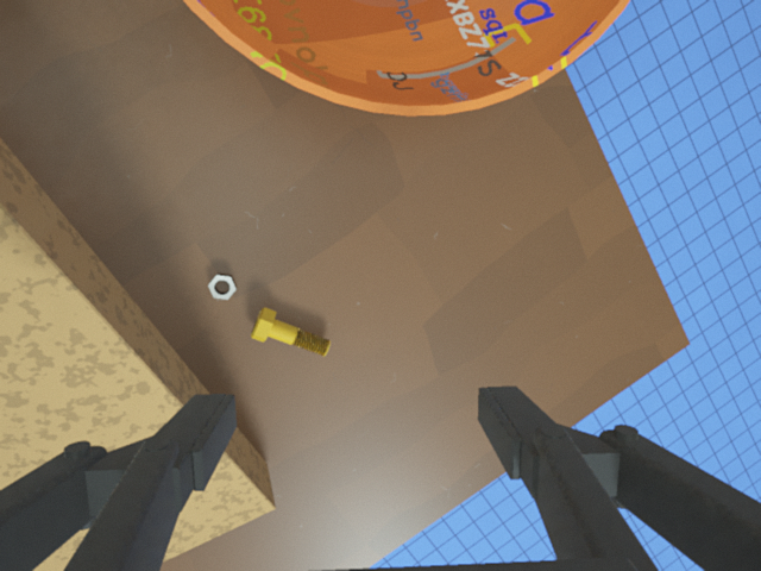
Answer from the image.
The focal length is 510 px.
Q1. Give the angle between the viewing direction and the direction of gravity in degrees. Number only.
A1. 17

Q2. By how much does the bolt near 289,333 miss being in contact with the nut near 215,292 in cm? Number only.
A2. 1.3

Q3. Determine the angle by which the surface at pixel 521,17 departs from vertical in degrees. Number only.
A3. 48

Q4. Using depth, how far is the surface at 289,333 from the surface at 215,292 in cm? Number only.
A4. 3.5

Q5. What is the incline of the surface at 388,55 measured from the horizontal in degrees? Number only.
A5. 40

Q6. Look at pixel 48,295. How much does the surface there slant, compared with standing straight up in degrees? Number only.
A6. 65

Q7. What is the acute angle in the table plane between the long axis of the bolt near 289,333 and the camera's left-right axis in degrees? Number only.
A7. 25

